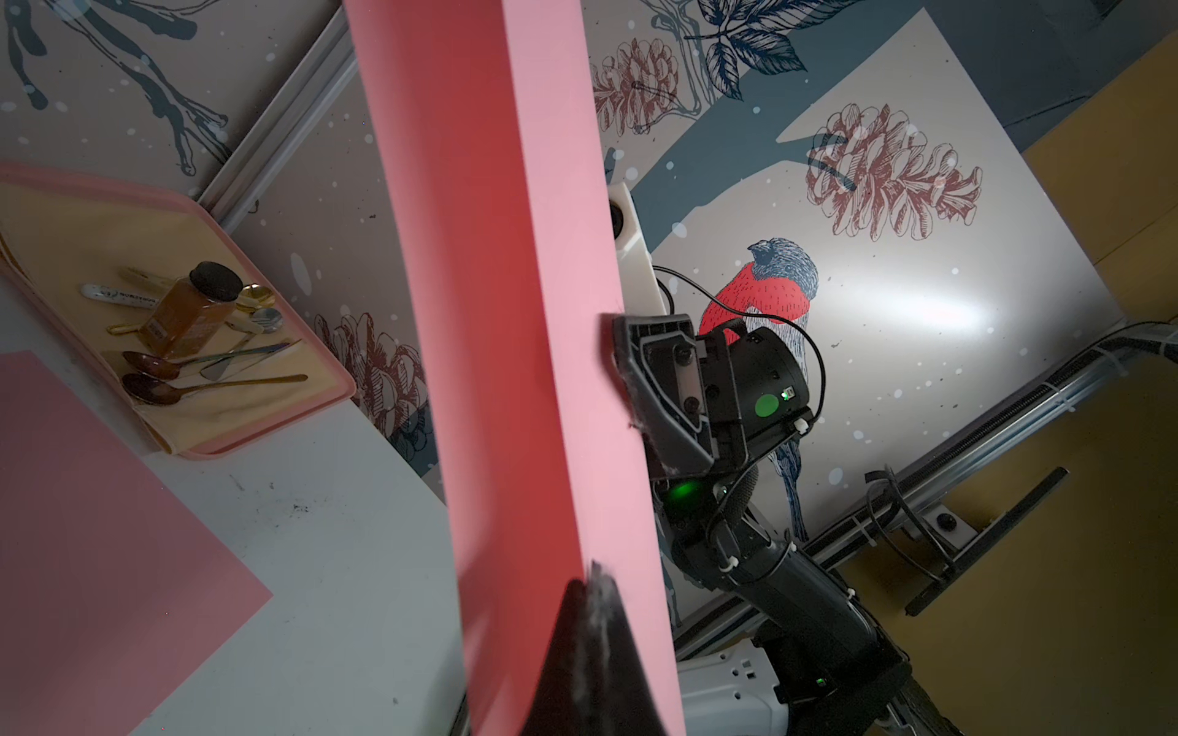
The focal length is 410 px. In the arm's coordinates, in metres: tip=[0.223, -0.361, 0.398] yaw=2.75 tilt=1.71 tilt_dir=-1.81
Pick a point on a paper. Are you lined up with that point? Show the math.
Paper: pixel (129, 594)
Spot straight below the gripper: below the image
Gap right in the image ≈ -0.118 m
Gap up in the image ≈ 0.188 m
Image right, in the arm's axes = (cos(yaw), sin(yaw)) = (cos(2.75), sin(2.75)) = (-0.924, 0.382)
Image up, in the arm's axes = (-sin(yaw), cos(yaw)) = (-0.382, -0.924)
Move = gap right × image right + gap up × image up = -0.118 × (-0.924, 0.382) + 0.188 × (-0.382, -0.924) = (0.037, -0.219) m
New position = tip + move = (0.223, -0.361) + (0.037, -0.219) = (0.260, -0.580) m
Length of the move = √(0.037² + (-0.219)²) = 0.222 m
Lined up (within 0.02 m)? 0.222 ≥ 0.02, so no
